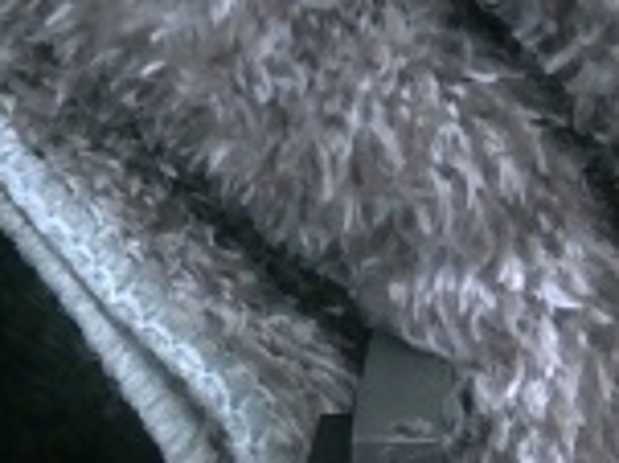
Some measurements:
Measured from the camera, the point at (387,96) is 89 millimetres away.
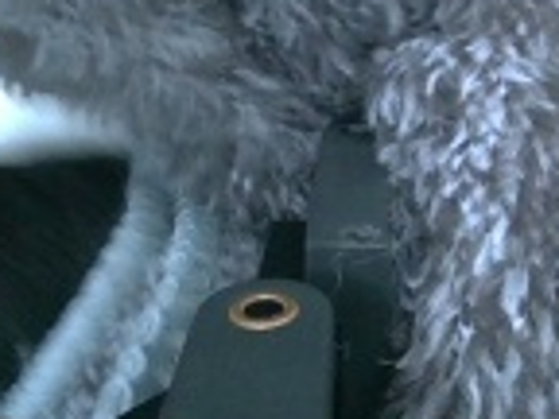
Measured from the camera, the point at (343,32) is 95 millimetres away.
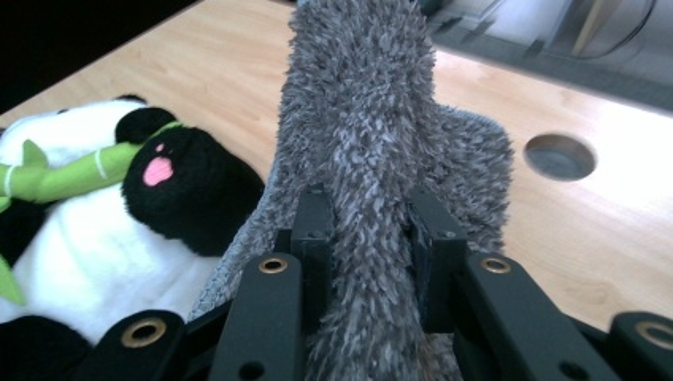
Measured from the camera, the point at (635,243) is 219 millimetres away.
